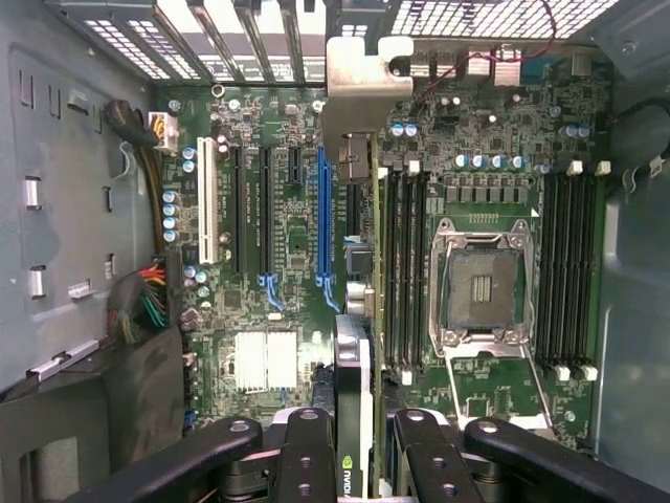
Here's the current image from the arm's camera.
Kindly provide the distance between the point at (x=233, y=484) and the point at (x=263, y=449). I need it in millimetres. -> Approx. 10mm
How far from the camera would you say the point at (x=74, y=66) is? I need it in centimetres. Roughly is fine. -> Approx. 20cm
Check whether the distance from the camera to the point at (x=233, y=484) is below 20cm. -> Yes
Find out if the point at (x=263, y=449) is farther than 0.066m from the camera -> Yes
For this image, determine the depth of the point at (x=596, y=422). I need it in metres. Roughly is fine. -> Approx. 0.31m
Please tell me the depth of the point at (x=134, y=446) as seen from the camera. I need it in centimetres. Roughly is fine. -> Approx. 21cm
